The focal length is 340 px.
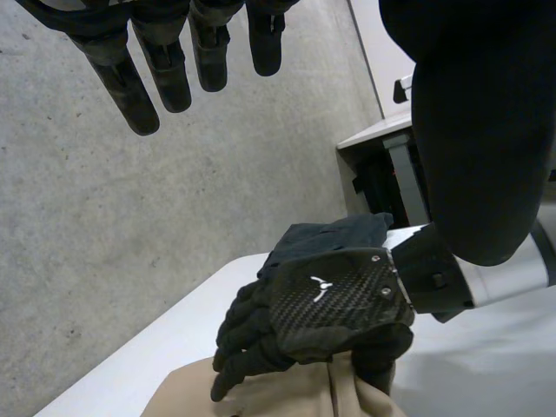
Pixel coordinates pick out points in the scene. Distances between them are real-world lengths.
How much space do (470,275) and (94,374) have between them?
61.8 centimetres

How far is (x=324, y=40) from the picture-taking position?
1.890 m

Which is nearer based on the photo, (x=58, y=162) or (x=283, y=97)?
(x=58, y=162)

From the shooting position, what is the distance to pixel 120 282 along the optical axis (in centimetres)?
67.6

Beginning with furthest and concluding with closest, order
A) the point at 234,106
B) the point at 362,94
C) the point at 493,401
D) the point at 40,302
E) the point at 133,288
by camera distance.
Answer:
1. the point at 362,94
2. the point at 234,106
3. the point at 133,288
4. the point at 40,302
5. the point at 493,401

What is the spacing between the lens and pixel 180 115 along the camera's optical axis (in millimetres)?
895

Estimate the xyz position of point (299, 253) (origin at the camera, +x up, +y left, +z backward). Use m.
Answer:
(-0.070, -0.034, -0.576)

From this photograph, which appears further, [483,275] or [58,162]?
[58,162]

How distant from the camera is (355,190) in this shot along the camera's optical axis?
1.852 metres

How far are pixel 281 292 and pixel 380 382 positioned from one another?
0.312 feet

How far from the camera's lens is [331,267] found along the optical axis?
0.255 meters

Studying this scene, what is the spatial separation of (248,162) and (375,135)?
2.586 ft

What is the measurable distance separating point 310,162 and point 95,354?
1.080 meters

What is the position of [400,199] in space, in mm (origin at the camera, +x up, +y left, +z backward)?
(64, -646, -1804)

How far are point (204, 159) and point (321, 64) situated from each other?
113.7cm

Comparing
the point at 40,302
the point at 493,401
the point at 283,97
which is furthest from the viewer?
the point at 283,97

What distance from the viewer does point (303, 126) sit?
1.474m

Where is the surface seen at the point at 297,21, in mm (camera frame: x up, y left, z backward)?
(916, -90, -1631)

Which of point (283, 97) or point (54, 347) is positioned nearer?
point (54, 347)

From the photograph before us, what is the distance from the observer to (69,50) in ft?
2.233

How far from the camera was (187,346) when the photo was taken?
1.805ft

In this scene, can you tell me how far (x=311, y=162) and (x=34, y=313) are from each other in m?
1.132

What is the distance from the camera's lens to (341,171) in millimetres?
1736
